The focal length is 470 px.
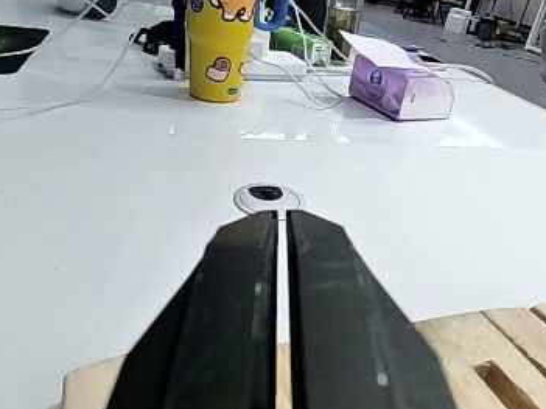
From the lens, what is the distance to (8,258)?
27.6cm

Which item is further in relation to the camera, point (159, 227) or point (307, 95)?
point (307, 95)

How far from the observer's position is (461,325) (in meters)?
0.239

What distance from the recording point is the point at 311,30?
2.694 ft

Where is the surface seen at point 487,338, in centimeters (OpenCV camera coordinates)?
(10.6, 6.6, 23.4)

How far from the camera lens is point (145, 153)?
42.4 centimetres

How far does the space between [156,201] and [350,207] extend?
0.507 ft

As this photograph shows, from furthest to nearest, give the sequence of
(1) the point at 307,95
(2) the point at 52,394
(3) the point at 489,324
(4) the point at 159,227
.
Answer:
(1) the point at 307,95
(4) the point at 159,227
(3) the point at 489,324
(2) the point at 52,394

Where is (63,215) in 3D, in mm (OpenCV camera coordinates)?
(-143, 7, 322)

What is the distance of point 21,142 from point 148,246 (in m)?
0.192

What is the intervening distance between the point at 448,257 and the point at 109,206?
0.808 feet

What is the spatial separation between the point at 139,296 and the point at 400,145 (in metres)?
0.360

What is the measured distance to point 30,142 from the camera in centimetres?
41.2

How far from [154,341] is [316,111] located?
0.562m

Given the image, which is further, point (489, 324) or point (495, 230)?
point (495, 230)

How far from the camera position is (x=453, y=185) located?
1.469 ft

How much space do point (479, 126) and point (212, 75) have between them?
36.5 cm

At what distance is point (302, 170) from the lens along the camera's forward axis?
1.437 feet

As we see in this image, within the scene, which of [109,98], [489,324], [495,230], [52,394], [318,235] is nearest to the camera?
[318,235]

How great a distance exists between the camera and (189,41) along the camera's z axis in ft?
1.857

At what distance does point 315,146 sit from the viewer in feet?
1.617

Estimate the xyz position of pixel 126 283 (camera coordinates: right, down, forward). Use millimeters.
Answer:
(-84, 45, 272)

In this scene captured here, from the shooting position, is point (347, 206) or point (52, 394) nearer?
point (52, 394)
